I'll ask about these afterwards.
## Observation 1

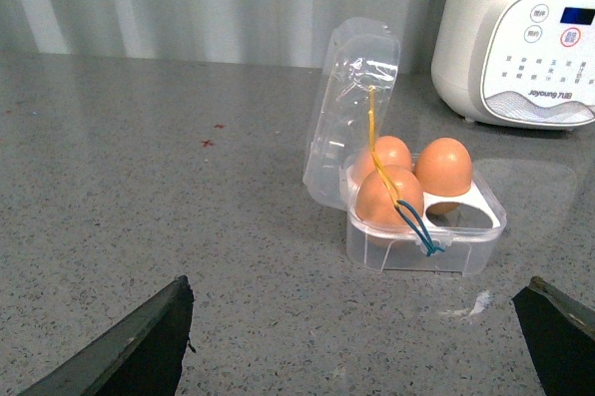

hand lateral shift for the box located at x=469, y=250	Right 0.08 m.
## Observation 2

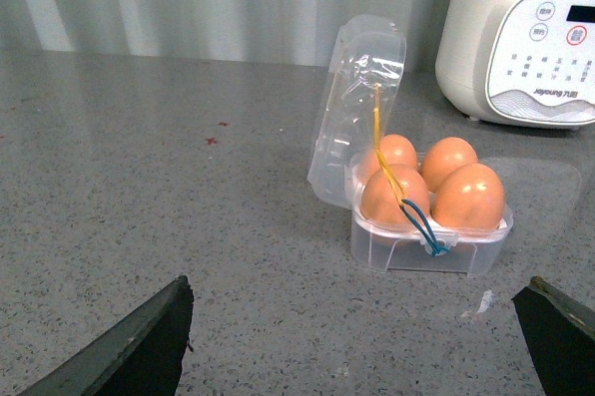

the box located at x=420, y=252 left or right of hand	Right.
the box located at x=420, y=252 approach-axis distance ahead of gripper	0.12 m.
